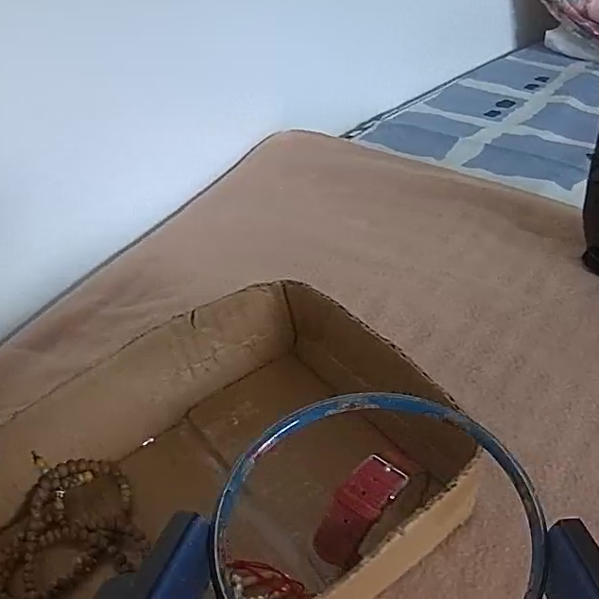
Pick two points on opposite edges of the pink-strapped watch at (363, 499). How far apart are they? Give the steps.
True size ≈ 4.9 cm
Edges: (322, 560), (389, 462)
Size in the image = √((389 - 322)² + (560 - 462)²) = 119 px
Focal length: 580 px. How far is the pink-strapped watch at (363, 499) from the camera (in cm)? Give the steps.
Distance from the camera = focal length · true size / size in the image = 580 · 4.9 / 119 = 23.9 cm
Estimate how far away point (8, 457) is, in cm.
26.9
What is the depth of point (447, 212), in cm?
49.0
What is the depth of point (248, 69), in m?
0.524
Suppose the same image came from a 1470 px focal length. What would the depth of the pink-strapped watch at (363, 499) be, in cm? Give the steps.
Distance from the camera = focal length · true size / size in the image = 1470 · 4.9 / 119 = 60.5 cm
